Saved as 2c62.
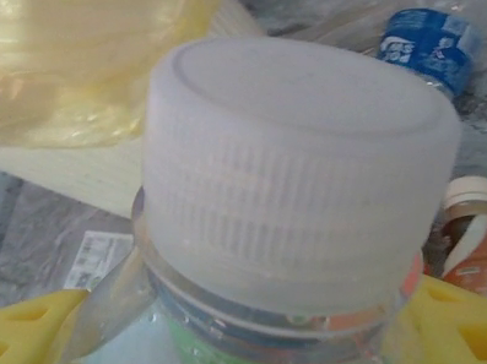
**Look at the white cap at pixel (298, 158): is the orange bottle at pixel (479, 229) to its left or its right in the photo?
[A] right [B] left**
A

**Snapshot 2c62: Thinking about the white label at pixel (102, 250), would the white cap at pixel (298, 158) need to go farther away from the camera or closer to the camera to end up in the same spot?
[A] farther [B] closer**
A

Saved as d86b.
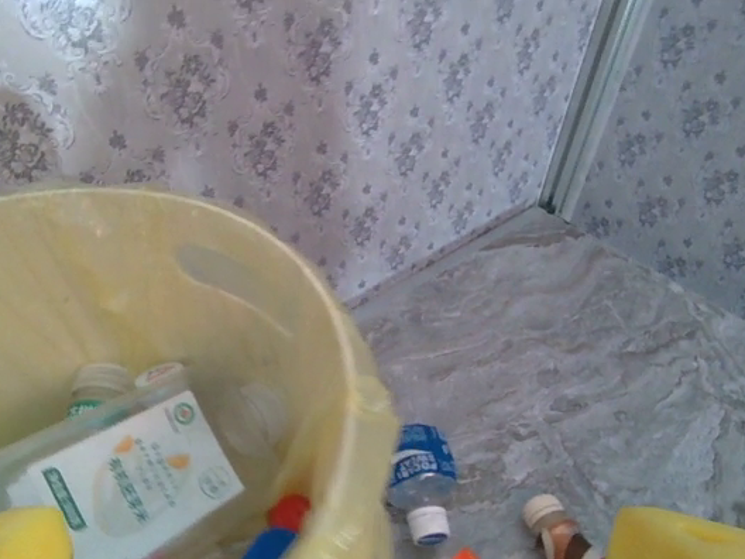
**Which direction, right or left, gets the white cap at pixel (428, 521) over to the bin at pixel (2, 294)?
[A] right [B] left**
B

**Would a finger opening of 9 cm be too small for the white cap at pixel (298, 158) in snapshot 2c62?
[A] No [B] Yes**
A

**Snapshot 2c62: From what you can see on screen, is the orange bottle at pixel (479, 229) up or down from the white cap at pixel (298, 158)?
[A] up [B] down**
B

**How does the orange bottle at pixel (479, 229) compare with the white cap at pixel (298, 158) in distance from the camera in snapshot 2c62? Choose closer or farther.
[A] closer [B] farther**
B

